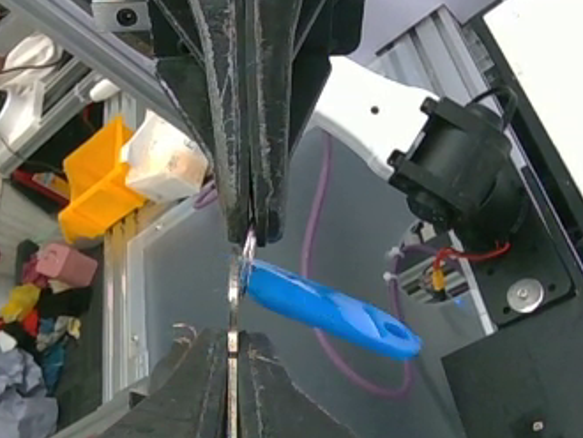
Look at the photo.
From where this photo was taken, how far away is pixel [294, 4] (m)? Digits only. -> 0.15
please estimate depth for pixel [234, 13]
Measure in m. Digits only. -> 0.15
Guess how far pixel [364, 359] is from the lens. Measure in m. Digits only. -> 0.65
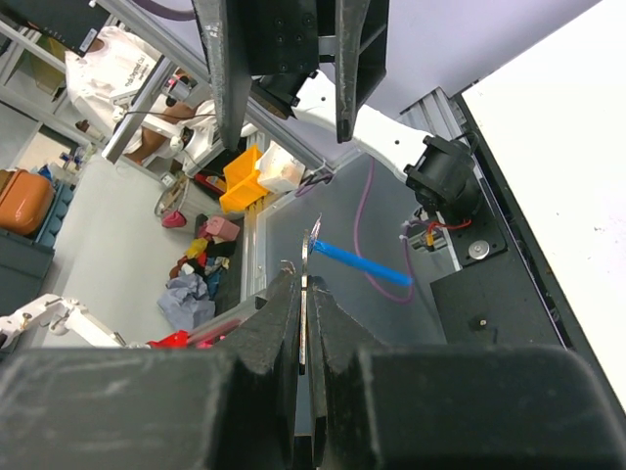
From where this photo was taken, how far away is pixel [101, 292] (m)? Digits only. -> 2.18
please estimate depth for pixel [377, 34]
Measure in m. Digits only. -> 0.19
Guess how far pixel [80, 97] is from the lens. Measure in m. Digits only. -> 1.33
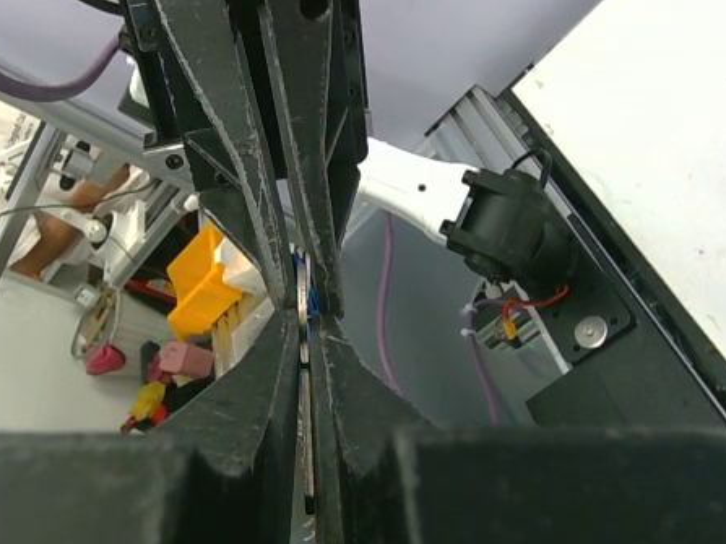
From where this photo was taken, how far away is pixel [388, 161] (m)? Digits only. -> 0.56
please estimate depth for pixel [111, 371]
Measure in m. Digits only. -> 2.65
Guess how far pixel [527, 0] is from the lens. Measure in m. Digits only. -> 0.75
